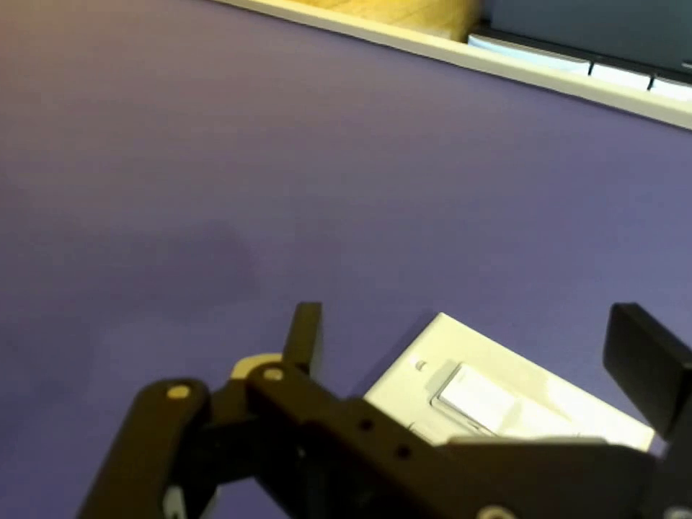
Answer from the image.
Can you tell how far point column 314, row 89 is from the camera?
Around 22.6 inches.
Estimate the true distance between point column 530, row 243 and point column 592, row 333.
I get 3.3 inches.
Is it point column 592, row 333 or point column 221, row 156 that's closer to the camera?
Point column 592, row 333 is the nearer one.
Say the depth of point column 530, row 243.
Around 14.4 inches.
Distance of point column 305, row 46 from the lens?
I'd estimate 26.9 inches.
Checking: how far is point column 645, row 95 from my camera right now?
About 20.8 inches from the camera.
Based on this photo, what's the distance between point column 133, row 140 and point column 314, row 89?
Estimated: 7.7 inches.
